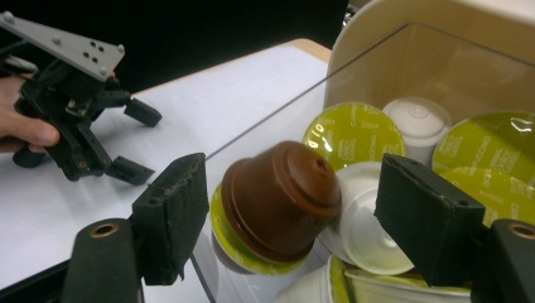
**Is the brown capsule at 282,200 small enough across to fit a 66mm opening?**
yes

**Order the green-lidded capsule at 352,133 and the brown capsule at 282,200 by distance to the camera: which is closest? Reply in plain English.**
The brown capsule is in front.

